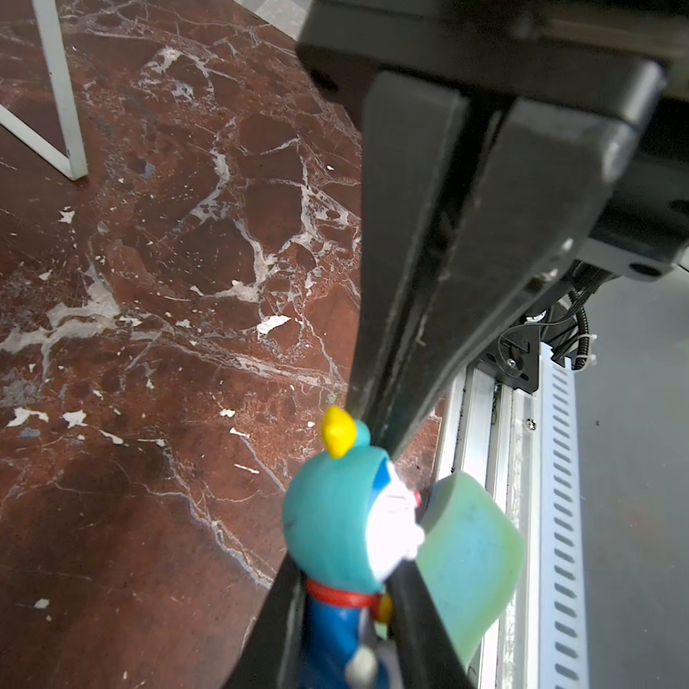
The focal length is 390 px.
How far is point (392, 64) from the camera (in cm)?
7.5
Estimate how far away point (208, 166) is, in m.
0.348
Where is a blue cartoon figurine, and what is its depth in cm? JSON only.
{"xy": [351, 529], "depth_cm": 7.2}
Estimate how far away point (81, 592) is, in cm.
18.4
